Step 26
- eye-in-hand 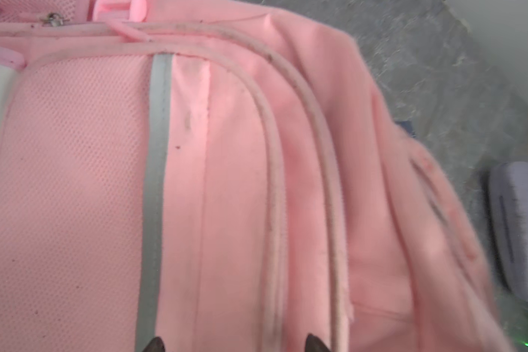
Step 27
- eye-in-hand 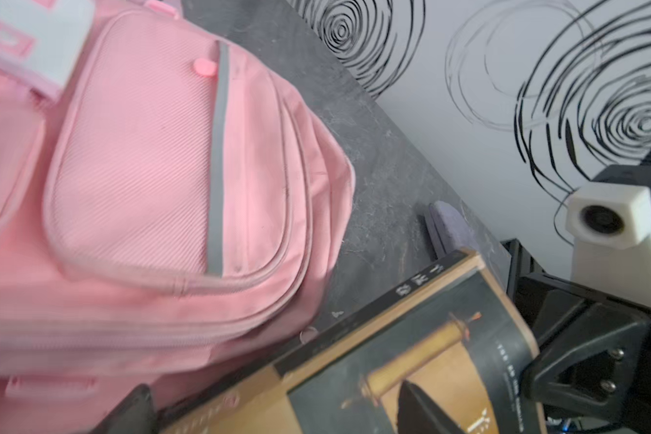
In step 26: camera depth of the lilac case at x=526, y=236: 284 mm
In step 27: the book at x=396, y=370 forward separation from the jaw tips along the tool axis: 46 mm
